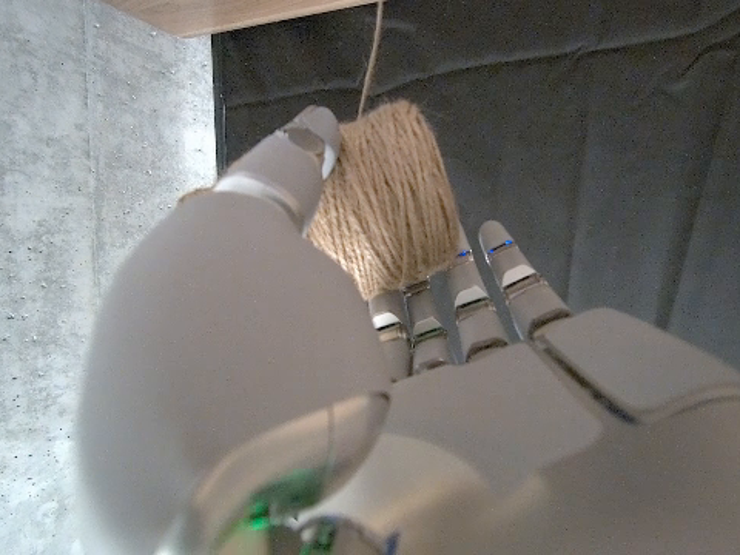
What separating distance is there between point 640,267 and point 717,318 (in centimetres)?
7.2

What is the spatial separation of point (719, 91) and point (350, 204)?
1.229ft

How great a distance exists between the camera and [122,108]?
65.9 cm

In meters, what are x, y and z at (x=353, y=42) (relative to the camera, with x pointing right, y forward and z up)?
(-0.023, 0.517, 0.319)

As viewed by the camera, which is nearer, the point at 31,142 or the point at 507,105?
the point at 507,105

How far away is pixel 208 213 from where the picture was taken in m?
0.064

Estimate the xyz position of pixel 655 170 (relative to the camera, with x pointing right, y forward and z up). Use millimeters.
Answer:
(274, 318, 94)

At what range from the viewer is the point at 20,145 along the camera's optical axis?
1.840 ft

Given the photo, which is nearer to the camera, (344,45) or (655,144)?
(655,144)

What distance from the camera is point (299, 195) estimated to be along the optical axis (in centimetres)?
8.8

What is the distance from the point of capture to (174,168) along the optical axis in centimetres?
75.3

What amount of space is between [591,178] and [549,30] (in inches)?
6.00

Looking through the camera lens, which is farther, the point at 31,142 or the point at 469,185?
the point at 31,142

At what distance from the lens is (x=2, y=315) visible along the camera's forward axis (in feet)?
1.886

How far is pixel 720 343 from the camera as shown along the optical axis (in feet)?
0.985

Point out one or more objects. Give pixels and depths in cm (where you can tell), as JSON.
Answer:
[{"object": "thin strand", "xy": [375, 45]}, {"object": "spool", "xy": [384, 184], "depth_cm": 12.9}]

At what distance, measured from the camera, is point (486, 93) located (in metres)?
0.406

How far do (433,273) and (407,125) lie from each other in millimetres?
53
